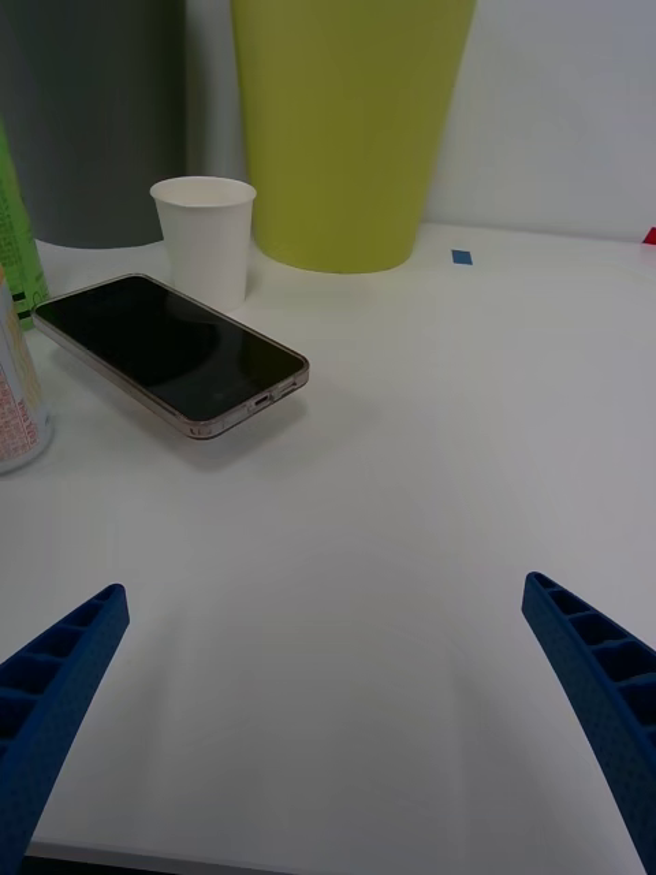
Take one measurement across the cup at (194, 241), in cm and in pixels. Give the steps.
Actual span ≈ 6.0 cm
Edge pixels: (164, 240), (250, 245)
Span in pixels = sqrt((250 - 164)^2 + (245 - 240)^2) = 86 px
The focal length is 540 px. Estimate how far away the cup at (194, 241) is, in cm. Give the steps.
Depth = focal length * actual span / span in pixels = 540 * 6.0 / 86 = 37.7 cm
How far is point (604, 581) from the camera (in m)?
0.234
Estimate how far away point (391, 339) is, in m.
0.393
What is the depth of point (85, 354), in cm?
28.0
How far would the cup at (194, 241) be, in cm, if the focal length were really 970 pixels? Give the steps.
Depth = focal length * actual span / span in pixels = 970 * 6.0 / 86 = 67.7 cm
